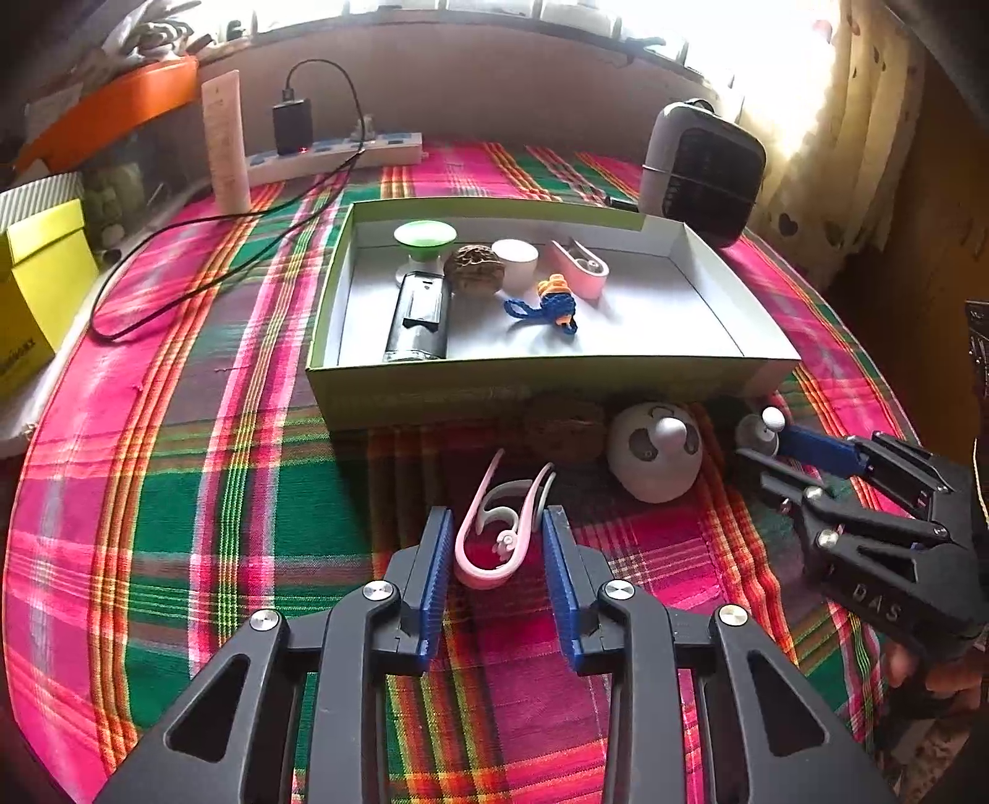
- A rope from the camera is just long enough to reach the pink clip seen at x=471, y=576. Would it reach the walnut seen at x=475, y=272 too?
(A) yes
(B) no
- B
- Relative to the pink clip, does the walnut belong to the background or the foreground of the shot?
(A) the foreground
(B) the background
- B
